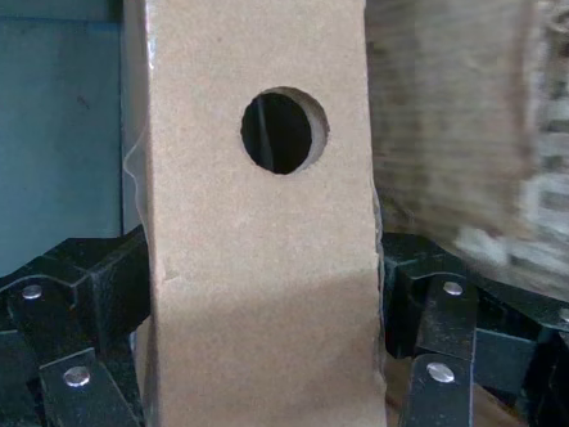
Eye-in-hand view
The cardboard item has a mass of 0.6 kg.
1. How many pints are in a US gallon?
8 pints
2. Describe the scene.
A brown cardboard item with a round cutout sits between two black jointed gripper fingers. A flat blue-grey surface is on the left, and a blurry tan object with whitish patches is on the right.
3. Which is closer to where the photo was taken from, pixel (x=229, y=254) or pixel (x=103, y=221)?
pixel (x=229, y=254)
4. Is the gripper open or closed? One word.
Open
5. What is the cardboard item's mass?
The cardboard item's mass is 0.6 kg.
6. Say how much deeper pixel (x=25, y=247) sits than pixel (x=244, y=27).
0.175 m
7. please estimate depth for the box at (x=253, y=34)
0.118 m
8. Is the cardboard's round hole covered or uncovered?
Uncovered
